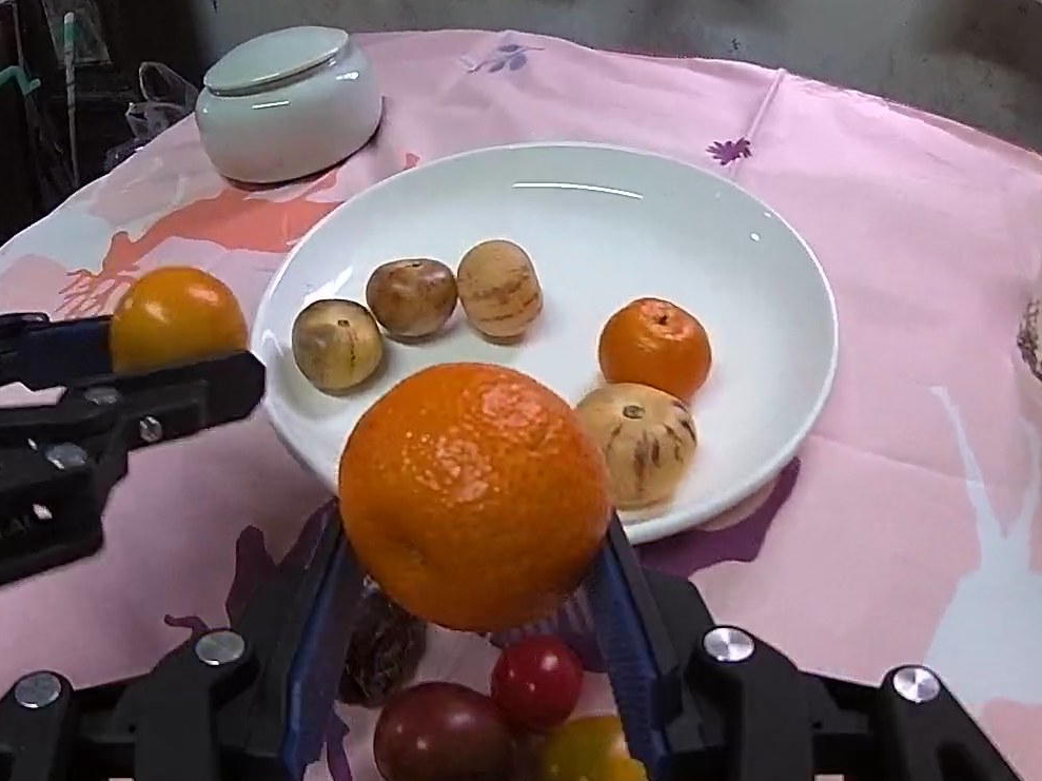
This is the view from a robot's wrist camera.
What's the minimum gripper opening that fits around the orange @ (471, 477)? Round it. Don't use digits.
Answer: Four centimetres.
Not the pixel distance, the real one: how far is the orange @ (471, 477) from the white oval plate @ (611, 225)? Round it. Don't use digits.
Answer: Twenty-seven centimetres.
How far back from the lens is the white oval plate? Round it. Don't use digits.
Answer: Thirty-four centimetres.
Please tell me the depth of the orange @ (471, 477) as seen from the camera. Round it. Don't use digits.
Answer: Nine centimetres.
